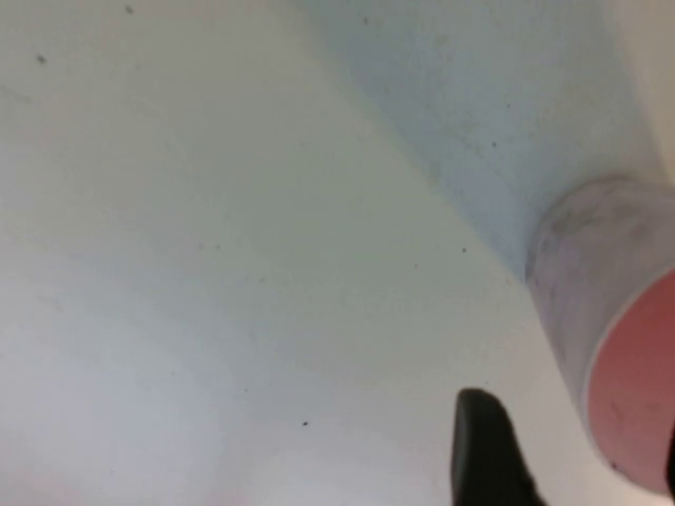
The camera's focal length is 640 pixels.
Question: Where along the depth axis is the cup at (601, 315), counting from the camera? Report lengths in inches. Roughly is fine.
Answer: Roughly 6 inches.

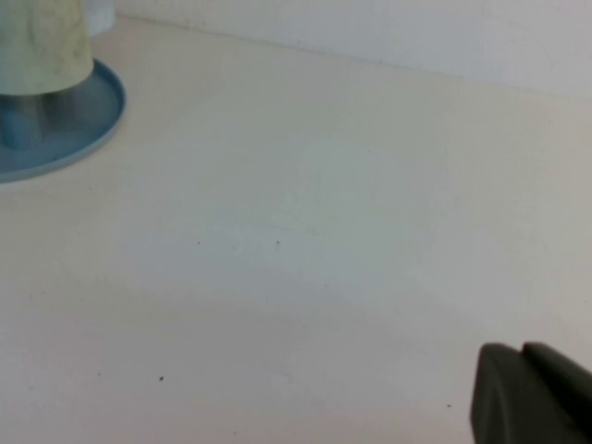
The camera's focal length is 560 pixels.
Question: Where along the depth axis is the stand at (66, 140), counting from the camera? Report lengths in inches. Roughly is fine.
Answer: Roughly 15 inches.

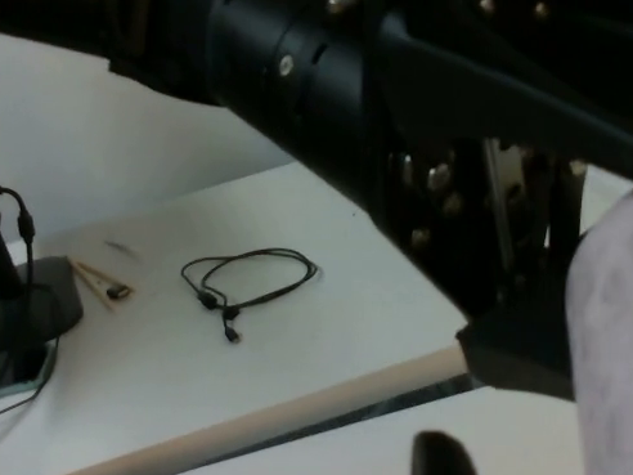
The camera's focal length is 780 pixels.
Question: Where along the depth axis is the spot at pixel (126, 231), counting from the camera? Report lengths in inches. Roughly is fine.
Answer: Roughly 43 inches.

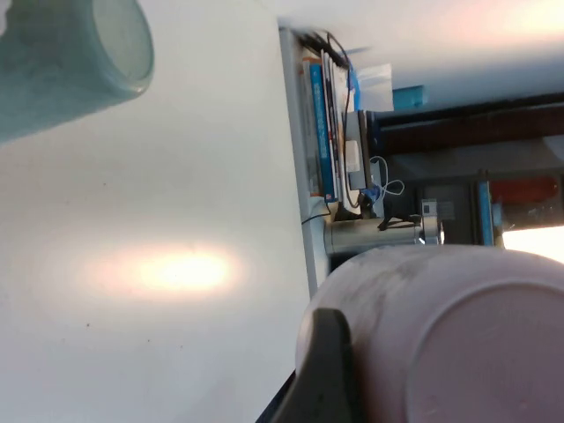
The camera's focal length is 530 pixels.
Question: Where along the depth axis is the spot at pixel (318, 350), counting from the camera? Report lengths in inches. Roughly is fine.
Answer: Roughly 4 inches.

